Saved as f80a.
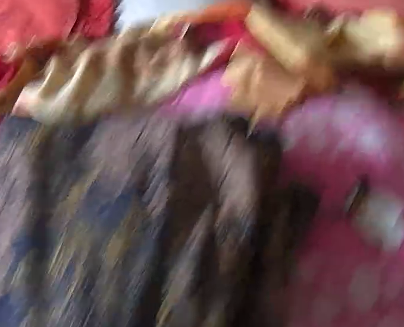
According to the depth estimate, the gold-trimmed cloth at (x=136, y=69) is 35.2 centimetres from the camera.
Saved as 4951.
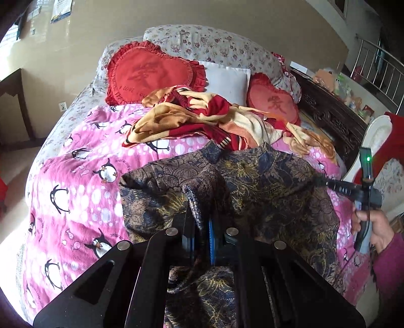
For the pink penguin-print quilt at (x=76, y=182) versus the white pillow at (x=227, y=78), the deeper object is the white pillow.
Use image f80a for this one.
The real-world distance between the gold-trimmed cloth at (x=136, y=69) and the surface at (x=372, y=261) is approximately 27.1 centimetres.
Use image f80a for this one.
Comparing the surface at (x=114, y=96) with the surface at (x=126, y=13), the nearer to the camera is the surface at (x=114, y=96).
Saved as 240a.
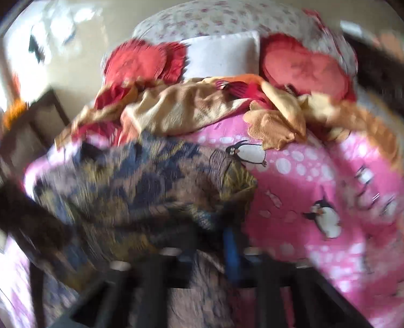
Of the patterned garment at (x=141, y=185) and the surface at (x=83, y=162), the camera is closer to the patterned garment at (x=141, y=185).
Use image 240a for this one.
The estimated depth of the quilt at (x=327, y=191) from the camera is 15.8 centimetres.
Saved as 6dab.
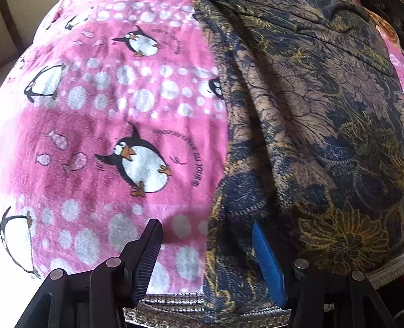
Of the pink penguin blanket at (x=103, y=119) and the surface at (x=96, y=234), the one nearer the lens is the surface at (x=96, y=234).
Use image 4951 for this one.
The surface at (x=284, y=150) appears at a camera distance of 39.9 centimetres.
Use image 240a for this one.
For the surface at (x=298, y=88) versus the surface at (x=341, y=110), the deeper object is the surface at (x=298, y=88).
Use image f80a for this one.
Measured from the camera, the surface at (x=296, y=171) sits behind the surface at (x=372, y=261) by 3.9 centimetres.
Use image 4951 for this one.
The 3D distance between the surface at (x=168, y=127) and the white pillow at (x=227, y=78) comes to 53.9 centimetres.
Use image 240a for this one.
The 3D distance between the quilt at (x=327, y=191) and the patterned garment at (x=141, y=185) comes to 22.5 centimetres.
